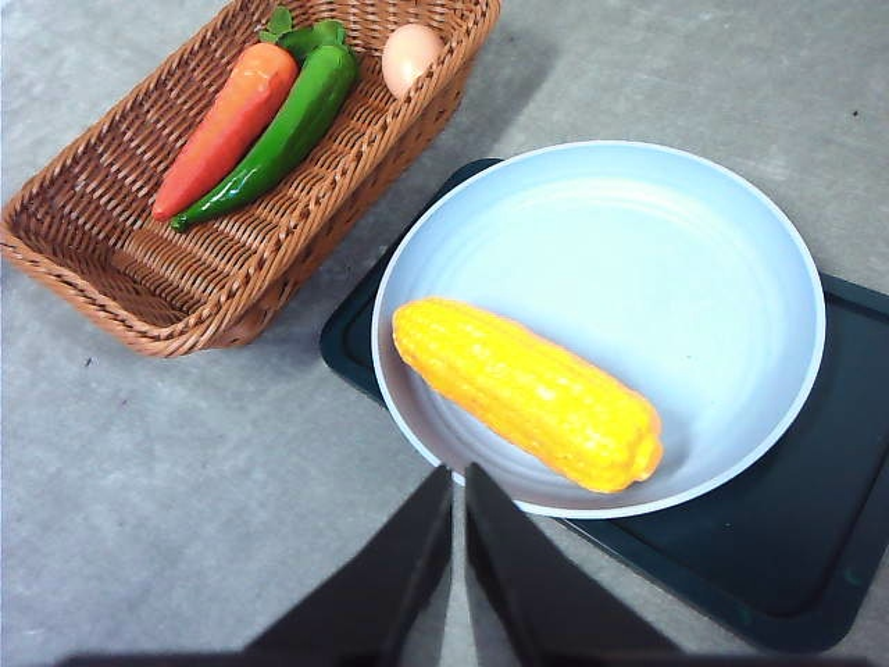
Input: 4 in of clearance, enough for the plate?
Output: no
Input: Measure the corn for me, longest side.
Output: About 5 in.
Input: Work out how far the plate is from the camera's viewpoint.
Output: Roughly 12 in.
